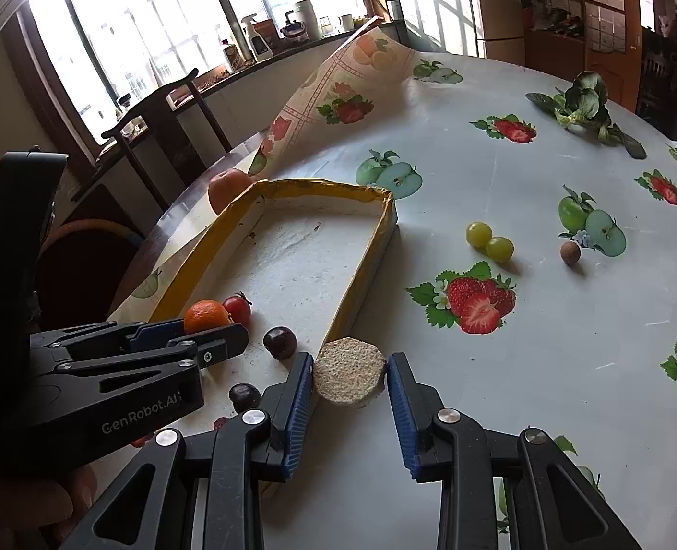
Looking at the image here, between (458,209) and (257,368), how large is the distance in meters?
0.257

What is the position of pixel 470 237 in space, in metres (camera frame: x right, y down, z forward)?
(0.124, -0.036, 0.257)

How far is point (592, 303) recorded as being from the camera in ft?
0.618

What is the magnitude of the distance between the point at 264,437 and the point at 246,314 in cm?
20.4

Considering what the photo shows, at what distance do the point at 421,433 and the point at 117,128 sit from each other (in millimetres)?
1276

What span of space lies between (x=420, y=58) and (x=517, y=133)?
0.265 meters

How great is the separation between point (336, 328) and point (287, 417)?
13.2 centimetres

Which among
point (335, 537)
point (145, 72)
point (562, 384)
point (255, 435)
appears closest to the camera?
point (255, 435)

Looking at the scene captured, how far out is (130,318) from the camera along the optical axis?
298 millimetres

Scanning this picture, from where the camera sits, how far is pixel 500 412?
0.550 ft

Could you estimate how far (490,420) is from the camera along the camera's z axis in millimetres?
166

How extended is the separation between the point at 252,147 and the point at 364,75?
1.114ft

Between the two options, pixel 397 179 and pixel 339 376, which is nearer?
pixel 339 376

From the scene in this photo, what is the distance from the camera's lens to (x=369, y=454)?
0.579 feet

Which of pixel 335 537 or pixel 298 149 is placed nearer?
pixel 335 537

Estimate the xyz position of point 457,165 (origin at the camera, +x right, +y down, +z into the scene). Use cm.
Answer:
(14.3, -13.4, 32.1)

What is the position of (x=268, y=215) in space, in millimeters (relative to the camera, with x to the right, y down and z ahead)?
(-92, -78, 374)

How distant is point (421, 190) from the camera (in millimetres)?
324

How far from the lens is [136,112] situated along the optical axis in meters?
0.812

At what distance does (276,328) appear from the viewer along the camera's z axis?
0.783ft

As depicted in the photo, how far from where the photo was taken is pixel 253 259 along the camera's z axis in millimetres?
333

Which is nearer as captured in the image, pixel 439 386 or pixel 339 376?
pixel 339 376

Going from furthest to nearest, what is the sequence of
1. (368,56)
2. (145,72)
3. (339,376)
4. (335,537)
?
(145,72) > (368,56) > (335,537) > (339,376)
